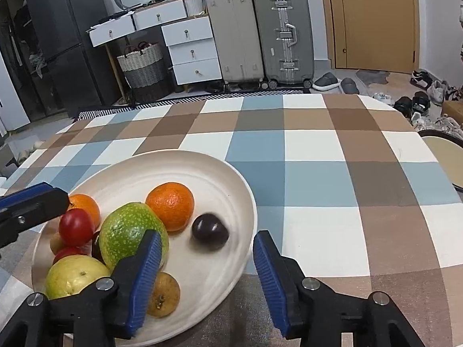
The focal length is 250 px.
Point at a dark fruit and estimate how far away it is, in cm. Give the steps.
Location: (207, 228)
Edge pixels: (194, 220), (226, 241)
Size in the image = √((226 − 194)² + (241 − 220)²) = 38 px
Actual size ≈ 3.0 cm
Depth = focal length × actual size / size in the image = 250 × 3.0 / 38 = 19.7 cm
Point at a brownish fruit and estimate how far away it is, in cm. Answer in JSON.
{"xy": [165, 295], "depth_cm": 14.6}
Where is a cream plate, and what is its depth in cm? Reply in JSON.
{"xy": [207, 275], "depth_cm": 18.0}
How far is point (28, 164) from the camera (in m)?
0.437
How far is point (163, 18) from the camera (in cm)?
155.8
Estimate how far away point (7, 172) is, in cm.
145.3
